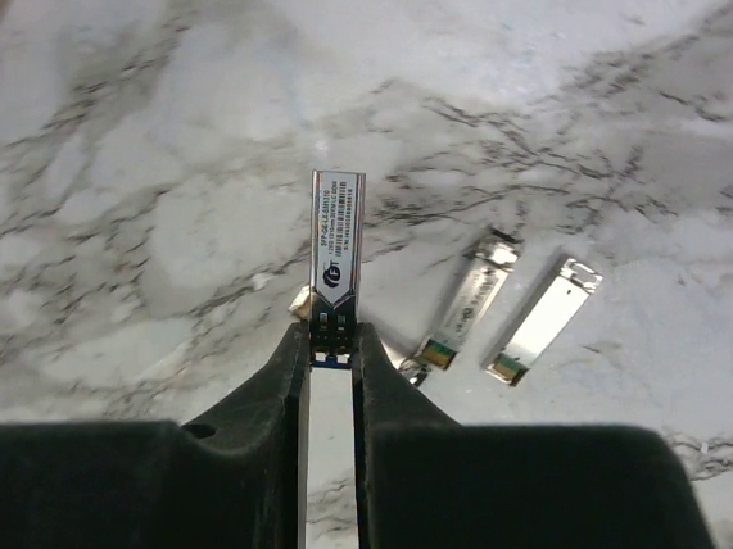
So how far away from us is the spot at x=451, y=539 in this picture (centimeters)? About 3.0 centimeters.
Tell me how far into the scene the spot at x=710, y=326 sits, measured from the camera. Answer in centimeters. Approximately 19.1 centimeters.
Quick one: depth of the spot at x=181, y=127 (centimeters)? Its depth is about 19.0 centimeters.
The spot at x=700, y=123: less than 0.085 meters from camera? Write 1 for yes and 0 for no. 0
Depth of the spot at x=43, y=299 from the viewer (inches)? Depth: 8.4 inches.
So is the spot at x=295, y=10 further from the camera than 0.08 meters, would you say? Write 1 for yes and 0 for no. 1
